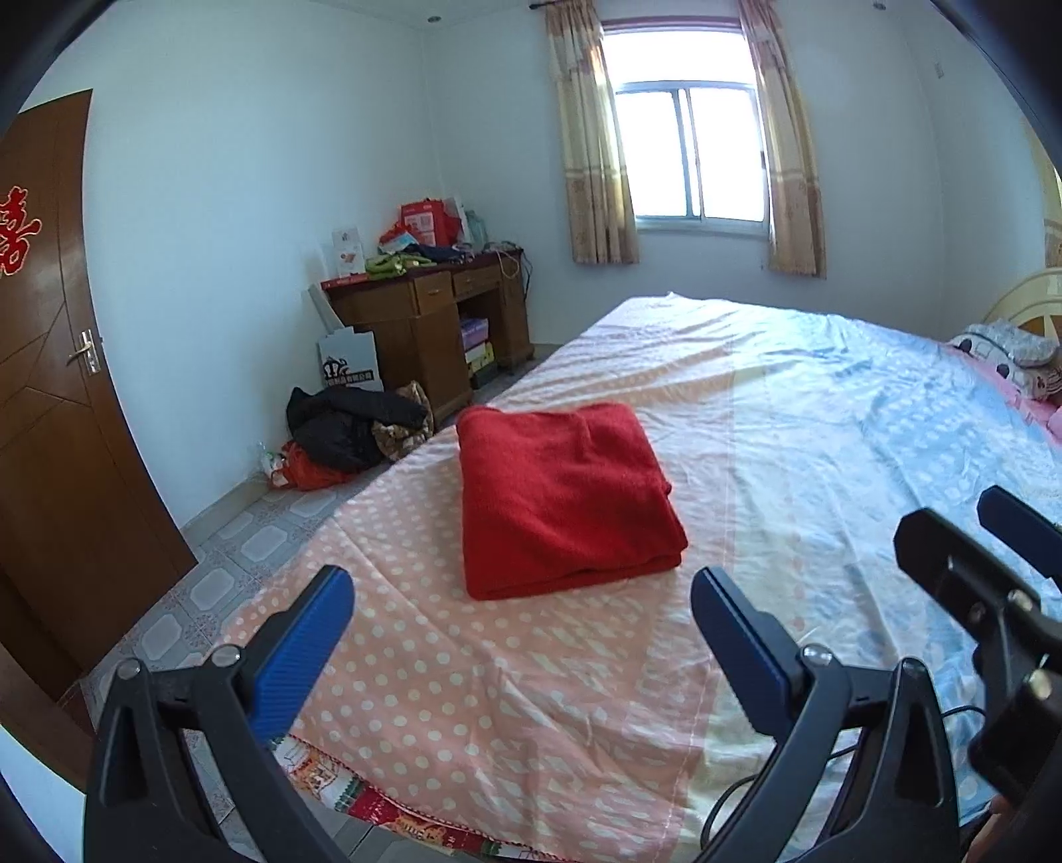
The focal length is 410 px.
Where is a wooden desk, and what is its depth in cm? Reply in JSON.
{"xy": [432, 319], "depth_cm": 167.0}
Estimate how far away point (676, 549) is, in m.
0.285
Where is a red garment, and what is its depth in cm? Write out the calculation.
Location: (565, 498)
Endpoints: (461, 504), (669, 495)
Size in pixels = sqrt((669 - 461)^2 + (504 - 495)^2) = 208 px
True size ≈ 16.7 cm
Distance from the camera = focal length * true size / size in pixels = 410 * 16.7 / 208 = 32.9 cm
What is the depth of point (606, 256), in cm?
203.2
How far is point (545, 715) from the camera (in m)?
0.218
